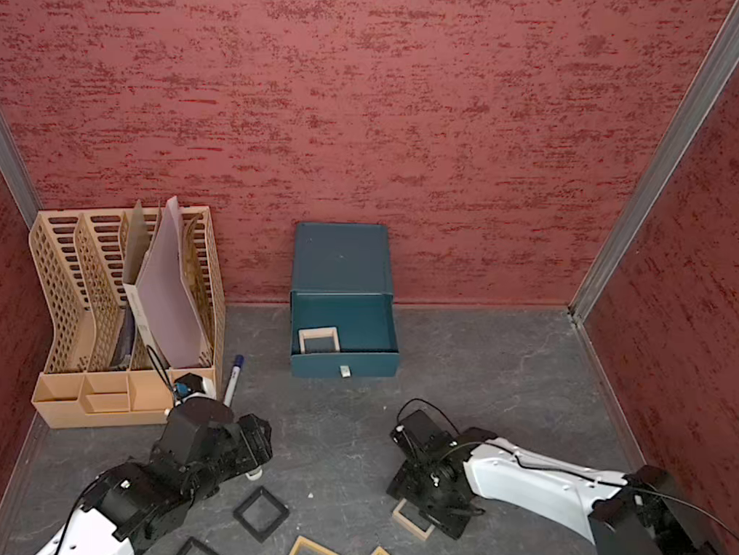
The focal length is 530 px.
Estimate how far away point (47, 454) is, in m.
1.001
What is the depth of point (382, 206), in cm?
105.6
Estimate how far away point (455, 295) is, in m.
1.259
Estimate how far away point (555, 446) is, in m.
1.015
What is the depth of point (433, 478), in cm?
67.4
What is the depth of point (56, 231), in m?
1.048
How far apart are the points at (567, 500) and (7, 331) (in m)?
0.967
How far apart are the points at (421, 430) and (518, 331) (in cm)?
57.8
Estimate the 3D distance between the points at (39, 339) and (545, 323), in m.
1.115
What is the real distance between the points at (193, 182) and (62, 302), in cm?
37.5
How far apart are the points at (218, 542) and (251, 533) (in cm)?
5.7
